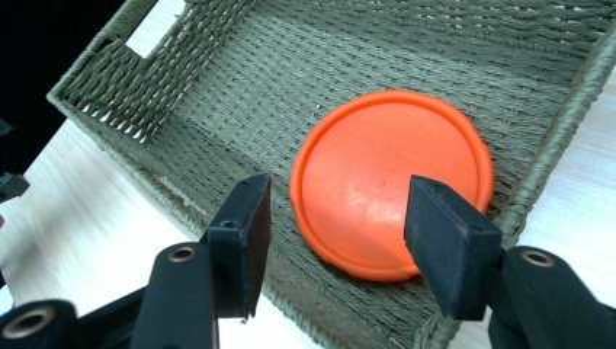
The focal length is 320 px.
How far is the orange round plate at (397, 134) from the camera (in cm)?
23.4
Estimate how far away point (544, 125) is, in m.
0.228
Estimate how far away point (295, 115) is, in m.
0.324
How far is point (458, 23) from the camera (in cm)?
27.6
